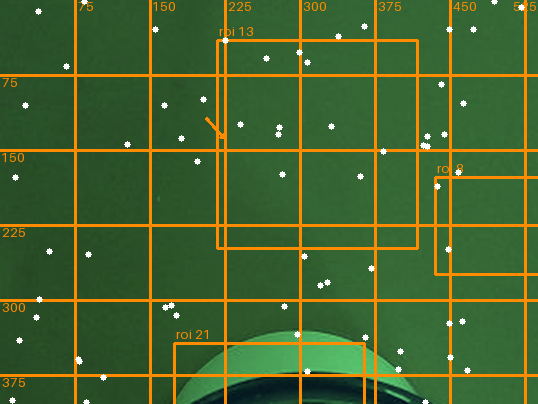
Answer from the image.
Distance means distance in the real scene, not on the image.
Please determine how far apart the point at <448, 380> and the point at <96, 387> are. roughly 0.125 m
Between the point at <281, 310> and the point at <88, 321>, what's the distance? roughly 0.068 m
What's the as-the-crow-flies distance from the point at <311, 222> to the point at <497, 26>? 0.095 m
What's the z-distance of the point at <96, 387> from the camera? It's about 0.281 m away.
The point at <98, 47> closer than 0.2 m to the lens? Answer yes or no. No
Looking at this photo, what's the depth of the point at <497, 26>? 0.282 m.
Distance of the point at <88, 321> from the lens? The depth is 0.281 m.
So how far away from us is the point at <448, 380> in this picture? The point at <448, 380> sits about 0.283 m away.
